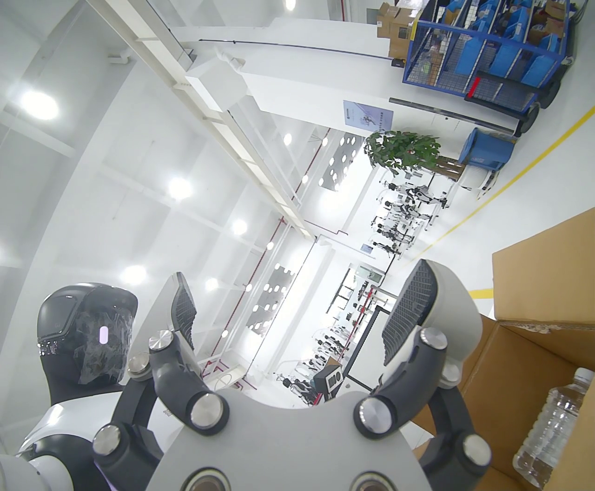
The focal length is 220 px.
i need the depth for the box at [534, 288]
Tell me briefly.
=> In camera coordinates, the box at [534, 288] has a depth of 0.30 m.
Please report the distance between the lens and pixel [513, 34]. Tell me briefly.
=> Pixel [513, 34] lies at roughly 2.11 m from the camera.
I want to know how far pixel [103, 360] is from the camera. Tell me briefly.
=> Pixel [103, 360] sits 0.47 m from the camera.
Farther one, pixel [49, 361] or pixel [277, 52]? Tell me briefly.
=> Of pixel [49, 361] and pixel [277, 52], the camera is farther from pixel [277, 52].
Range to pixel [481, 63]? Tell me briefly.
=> The range from the camera to pixel [481, 63] is 2.41 m.
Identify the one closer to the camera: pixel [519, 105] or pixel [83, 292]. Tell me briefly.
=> Weighing pixel [519, 105] against pixel [83, 292] for camera distance, the nearer is pixel [83, 292].
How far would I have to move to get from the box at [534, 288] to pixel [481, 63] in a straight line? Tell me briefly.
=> The distance from the box at [534, 288] to pixel [481, 63] is 3.67 m.
